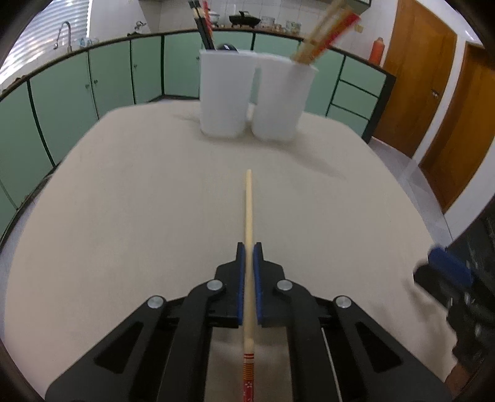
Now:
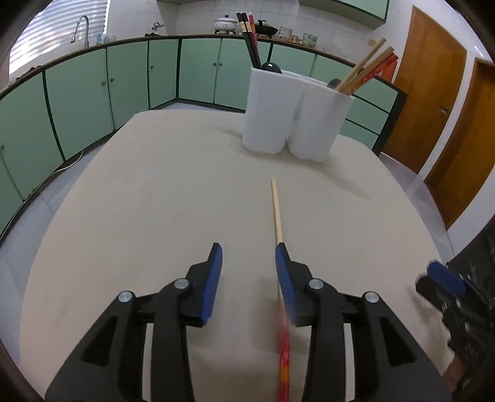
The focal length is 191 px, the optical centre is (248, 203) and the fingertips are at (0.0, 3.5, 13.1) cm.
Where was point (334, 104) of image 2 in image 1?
[293, 76]
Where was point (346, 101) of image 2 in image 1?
[307, 72]
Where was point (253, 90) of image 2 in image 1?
[204, 72]
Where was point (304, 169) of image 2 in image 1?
[271, 152]
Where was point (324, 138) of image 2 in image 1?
[287, 115]
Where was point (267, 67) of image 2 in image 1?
[223, 48]
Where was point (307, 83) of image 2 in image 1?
[261, 58]
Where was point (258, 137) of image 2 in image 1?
[215, 120]
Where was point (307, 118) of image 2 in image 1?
[265, 95]
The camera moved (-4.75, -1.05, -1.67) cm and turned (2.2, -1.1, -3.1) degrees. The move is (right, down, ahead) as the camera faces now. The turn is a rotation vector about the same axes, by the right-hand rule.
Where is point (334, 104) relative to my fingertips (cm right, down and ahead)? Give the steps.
In image 1: (293, 76)
Lens distortion: too large to triangulate
Estimated depth ≈ 20.8 cm
Right of the camera ≈ 11.3 cm
Down from the camera ≈ -13.0 cm
From the fingertips = (right, down, depth) - fingertips = (11.3, -13.0, 20.8) - (0.0, 3.5, 13.1) = (11.3, -16.5, 7.7) cm
Between the fingers? no
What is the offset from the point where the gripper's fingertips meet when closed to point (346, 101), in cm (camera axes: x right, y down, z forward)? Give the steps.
In image 1: (307, 72)
Lens distortion: too large to triangulate
Estimated depth ≈ 20.4 cm
Right of the camera ≈ 13.0 cm
Down from the camera ≈ -13.5 cm
From the fingertips = (right, down, depth) - fingertips = (13.0, -13.5, 20.4) - (0.0, 3.5, 13.1) = (13.0, -17.0, 7.3) cm
Between the fingers? no
